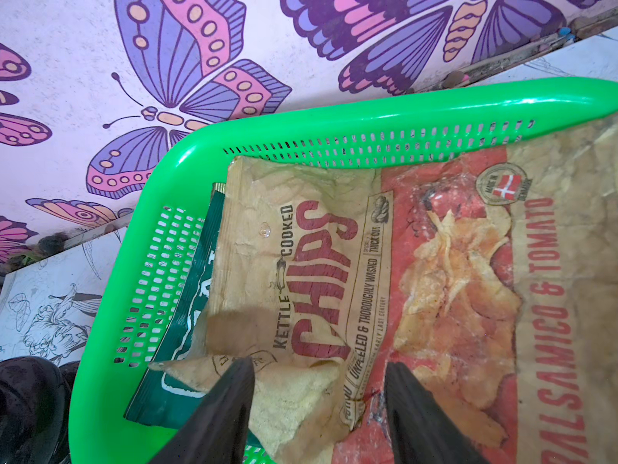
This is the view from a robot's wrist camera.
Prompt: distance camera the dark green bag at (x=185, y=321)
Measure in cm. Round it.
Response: ~24 centimetres.

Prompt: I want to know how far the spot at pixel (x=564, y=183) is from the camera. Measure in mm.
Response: ~146 millimetres.

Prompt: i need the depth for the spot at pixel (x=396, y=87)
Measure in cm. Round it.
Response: ~29 centimetres.

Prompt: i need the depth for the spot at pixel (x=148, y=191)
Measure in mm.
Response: ~240 millimetres.

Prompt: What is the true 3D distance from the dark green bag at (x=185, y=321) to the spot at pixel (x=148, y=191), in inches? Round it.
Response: ~5 inches.

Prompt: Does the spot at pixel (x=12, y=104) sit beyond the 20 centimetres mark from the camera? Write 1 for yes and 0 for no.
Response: 1

